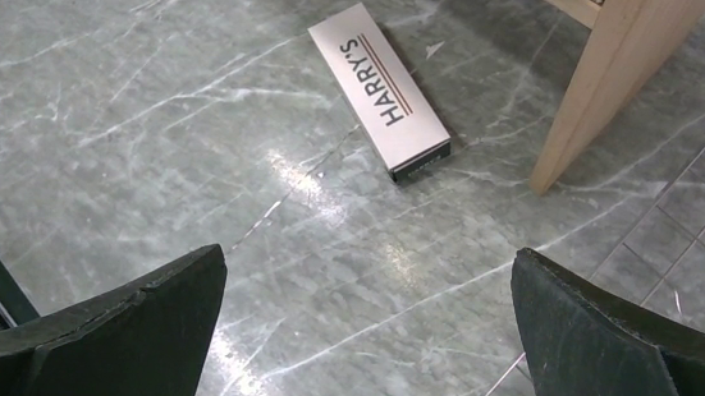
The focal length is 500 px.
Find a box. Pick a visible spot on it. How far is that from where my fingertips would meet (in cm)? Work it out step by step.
Where the fingertips would meet: pixel (364, 258), depth ≈ 14.9 cm
Box: pixel (404, 129), depth ≈ 41.4 cm
Forward = object depth - fingertip depth = 41.4 - 14.9 = 26.5 cm
Right of the fingertips ≈ 2.4 cm
Down from the fingertips ≈ -7.3 cm
Distance = √(forward² + right² + down²) = √(26.5² + 2.4² + (-7.3)²) = 27.6 cm
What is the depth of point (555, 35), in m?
0.470
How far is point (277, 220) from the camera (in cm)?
43.6
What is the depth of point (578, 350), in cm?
9.8
